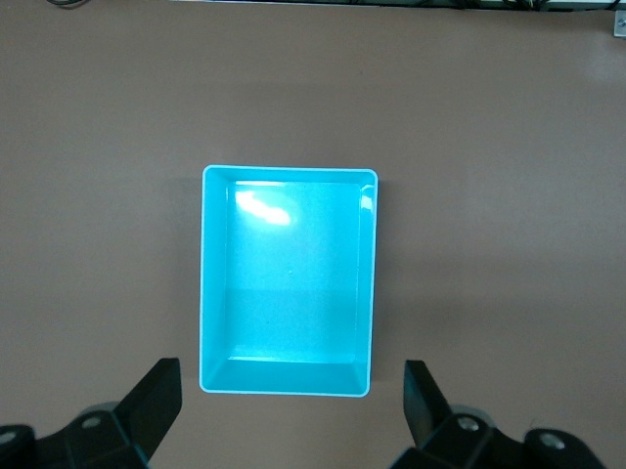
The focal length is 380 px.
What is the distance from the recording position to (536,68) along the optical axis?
2.023 ft

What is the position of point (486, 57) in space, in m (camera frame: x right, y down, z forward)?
(0.279, -0.298, 0.616)

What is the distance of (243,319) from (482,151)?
19.04 inches

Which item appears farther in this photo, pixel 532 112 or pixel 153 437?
pixel 532 112

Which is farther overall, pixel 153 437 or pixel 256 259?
pixel 256 259

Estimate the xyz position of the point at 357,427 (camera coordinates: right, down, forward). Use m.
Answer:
(0.070, 0.321, 0.640)

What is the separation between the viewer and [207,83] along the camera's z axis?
61.6 centimetres

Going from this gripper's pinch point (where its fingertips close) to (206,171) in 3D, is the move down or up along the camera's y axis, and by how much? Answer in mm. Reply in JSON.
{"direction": "up", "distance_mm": 155}

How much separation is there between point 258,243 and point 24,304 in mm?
406

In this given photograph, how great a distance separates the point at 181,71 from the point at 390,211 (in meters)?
0.412

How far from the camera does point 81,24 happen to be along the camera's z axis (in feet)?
2.005

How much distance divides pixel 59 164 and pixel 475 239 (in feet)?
2.299

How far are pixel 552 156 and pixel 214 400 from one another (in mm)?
695

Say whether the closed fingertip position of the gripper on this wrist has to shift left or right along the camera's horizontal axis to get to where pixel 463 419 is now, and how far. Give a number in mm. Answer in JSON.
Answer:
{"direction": "right", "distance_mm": 52}

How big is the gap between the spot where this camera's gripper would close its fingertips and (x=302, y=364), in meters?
0.483

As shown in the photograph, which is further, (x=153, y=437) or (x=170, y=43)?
(x=170, y=43)

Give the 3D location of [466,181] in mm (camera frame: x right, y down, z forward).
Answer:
(247, -95, 624)

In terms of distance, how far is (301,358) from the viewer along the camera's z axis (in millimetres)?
635

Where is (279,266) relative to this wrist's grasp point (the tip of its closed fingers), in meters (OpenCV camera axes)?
(-0.051, -0.017, 0.464)

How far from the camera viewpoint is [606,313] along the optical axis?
0.632 m

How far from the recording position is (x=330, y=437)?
0.641 m

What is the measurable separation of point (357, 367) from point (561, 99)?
1.810ft

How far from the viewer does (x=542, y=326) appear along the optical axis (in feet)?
2.077

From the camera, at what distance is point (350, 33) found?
2.014 ft

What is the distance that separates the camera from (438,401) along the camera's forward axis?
0.387 feet
